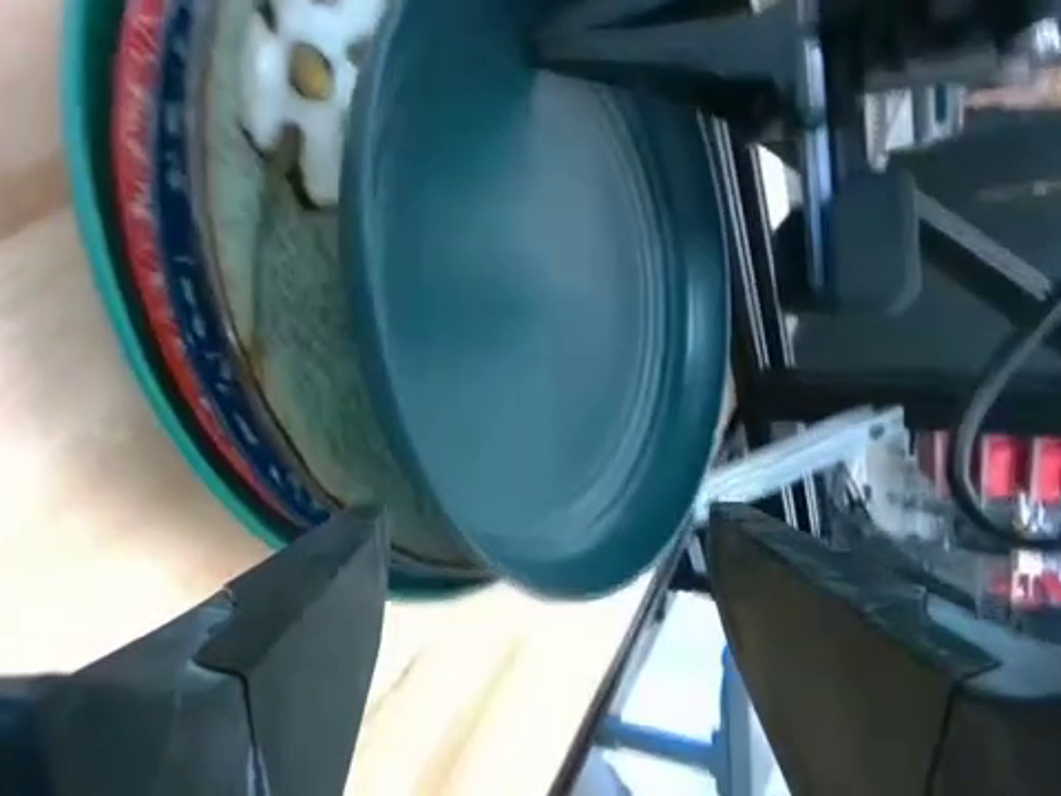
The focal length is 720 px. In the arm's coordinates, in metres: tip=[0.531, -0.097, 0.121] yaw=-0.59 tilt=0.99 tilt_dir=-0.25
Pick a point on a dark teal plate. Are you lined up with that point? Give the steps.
Dark teal plate: at (524, 288)
Spot straight below the gripper: (248, 481)
Gap right in the picture: about 0.097 m
Gap up in the picture: about 0.047 m
Picture right, in the arm's axes = (cos(yaw), sin(yaw)) = (cos(-0.59), sin(-0.59)) = (0.831, -0.556)
Picture up, in the arm's axes = (-sin(yaw), cos(yaw)) = (0.556, 0.831)
Move = gap right * picture right + gap up * picture up = 0.097 * (0.831, -0.556) + 0.047 * (0.556, 0.831) = (0.107, -0.015) m
Goal = tip + move = (0.531, -0.097) + (0.107, -0.015) = (0.638, -0.112) m
Distance to move = sqrt(0.107^2 + (-0.015)^2) = 0.108 m
Lined up (within 0.02 m)? 0.108 >= 0.02, so no
